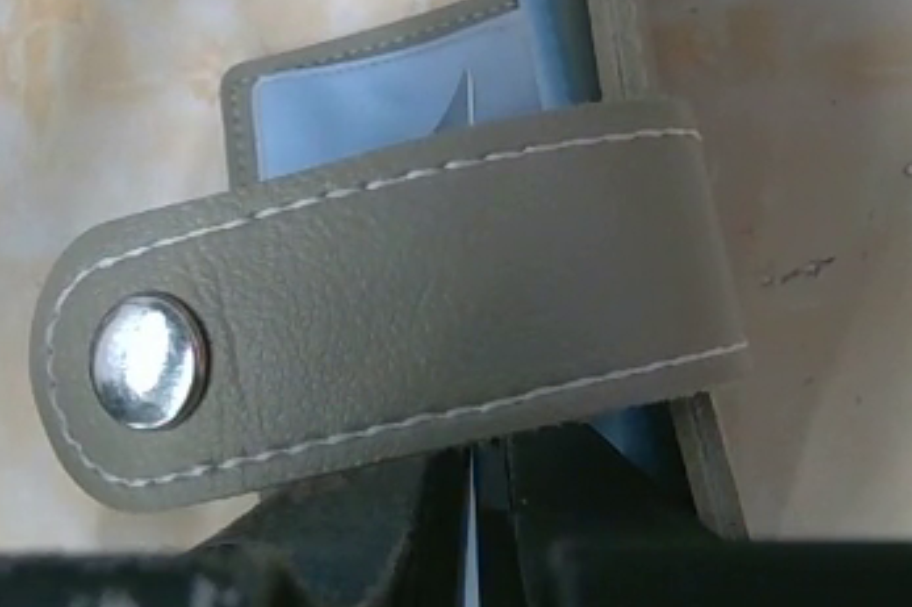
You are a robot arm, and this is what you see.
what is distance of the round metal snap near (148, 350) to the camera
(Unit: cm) 8.7 centimetres.
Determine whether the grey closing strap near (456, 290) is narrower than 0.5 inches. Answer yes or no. No
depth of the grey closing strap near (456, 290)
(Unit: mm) About 86 millimetres.
